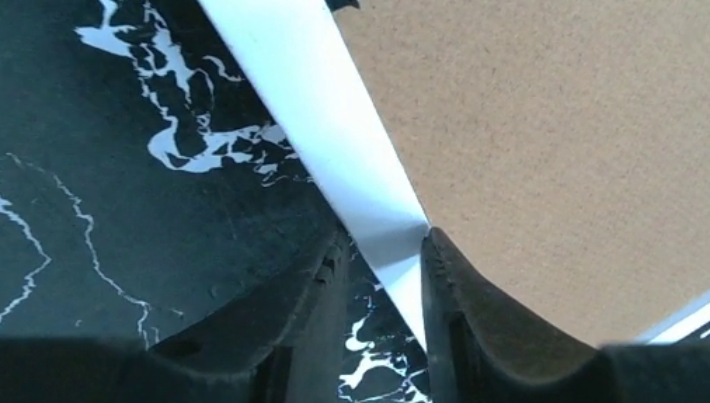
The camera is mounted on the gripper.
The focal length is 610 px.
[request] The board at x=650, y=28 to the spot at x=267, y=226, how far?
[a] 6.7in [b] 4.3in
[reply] b
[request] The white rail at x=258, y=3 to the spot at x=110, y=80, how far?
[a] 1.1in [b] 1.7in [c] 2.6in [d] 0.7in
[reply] b
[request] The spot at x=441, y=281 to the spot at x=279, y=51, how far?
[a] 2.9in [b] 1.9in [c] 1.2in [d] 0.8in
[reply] b
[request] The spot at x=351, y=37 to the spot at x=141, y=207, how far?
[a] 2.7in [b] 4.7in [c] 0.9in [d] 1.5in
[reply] a
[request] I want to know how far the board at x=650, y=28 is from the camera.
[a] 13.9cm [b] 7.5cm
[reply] a
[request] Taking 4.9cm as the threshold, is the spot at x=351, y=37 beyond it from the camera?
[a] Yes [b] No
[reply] a
